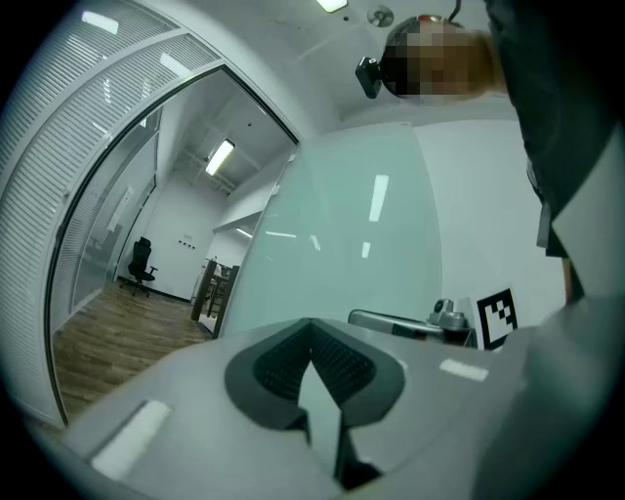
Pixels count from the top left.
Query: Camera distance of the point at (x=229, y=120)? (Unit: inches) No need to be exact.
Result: Maybe 69 inches.
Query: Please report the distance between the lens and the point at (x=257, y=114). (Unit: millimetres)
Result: 1712 millimetres or so.
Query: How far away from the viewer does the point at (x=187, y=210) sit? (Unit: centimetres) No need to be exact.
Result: Estimated at 256 centimetres.
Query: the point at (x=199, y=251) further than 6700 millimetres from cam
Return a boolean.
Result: false
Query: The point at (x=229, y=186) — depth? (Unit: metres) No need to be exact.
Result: Around 3.01 metres.
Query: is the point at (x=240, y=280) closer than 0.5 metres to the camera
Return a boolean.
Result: false
